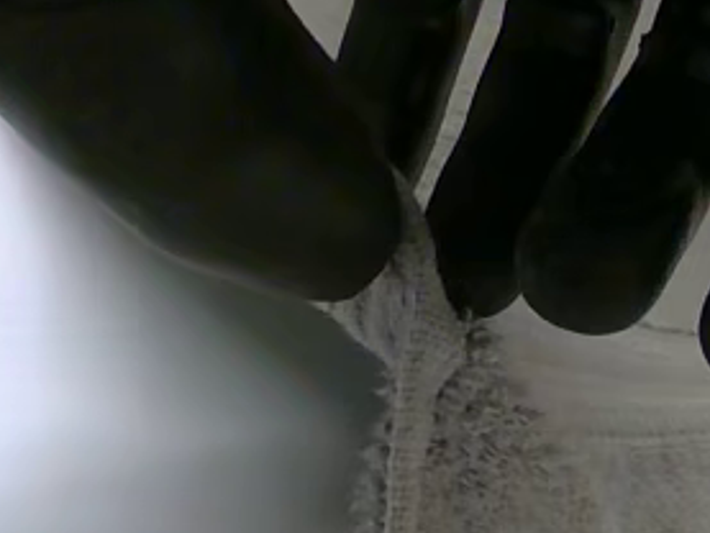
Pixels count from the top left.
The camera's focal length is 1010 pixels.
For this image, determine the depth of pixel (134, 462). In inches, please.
8.3
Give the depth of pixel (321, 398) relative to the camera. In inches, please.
9.4
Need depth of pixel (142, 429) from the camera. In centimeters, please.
21.7
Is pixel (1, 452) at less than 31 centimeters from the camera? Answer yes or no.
yes
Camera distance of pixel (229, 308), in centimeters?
24.4
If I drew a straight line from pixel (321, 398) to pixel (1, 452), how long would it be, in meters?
0.072
